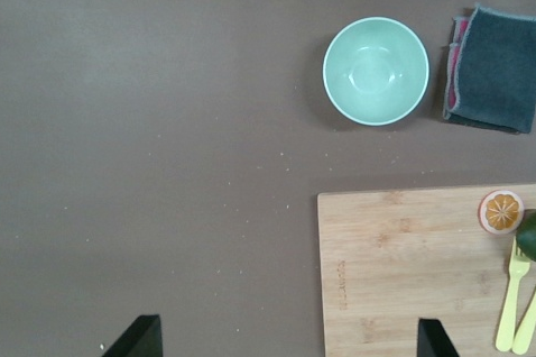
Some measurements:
- Considering only width, is the green bowl near (x=376, y=72) too wide to pass between fingers opened to 20 cm? Write 1 for yes and 0 for no.
- 0
- Please state how far the green bowl near (x=376, y=72) has to travel left/right, up/down and forward/back, in directions relative to the camera, to get to the cutting board near (x=407, y=255).
- 4 cm to the right, 23 cm down, 3 cm forward
